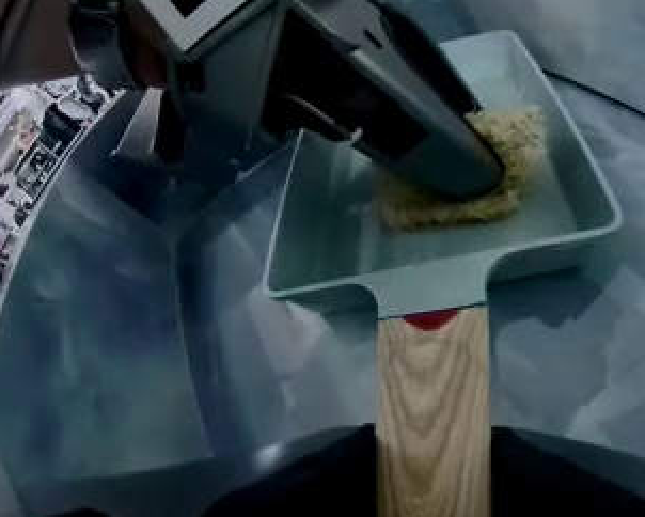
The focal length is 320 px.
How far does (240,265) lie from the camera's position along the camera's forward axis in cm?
24.6

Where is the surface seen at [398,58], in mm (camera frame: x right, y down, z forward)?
(23, -73, 106)

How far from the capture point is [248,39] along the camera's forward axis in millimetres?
83

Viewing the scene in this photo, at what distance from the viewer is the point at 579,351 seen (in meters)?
0.10

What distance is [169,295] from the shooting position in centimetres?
26.3

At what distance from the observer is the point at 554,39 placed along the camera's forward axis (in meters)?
0.17

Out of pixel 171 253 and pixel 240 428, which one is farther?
pixel 171 253

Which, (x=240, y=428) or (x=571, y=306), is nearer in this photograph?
(x=571, y=306)

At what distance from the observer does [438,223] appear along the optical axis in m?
0.17

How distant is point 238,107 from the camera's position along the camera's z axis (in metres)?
0.10

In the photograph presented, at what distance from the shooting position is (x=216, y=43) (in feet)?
0.27

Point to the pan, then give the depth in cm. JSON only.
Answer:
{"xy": [573, 195], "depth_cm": 12.5}

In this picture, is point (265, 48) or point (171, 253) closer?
point (265, 48)

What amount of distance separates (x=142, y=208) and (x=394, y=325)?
0.895 feet

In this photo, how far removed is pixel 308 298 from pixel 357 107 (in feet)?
0.28

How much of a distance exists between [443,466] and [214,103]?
0.416ft

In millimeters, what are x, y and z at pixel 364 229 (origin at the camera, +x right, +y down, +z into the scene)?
(25, -18, 200)

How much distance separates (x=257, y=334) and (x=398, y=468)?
13.4 centimetres
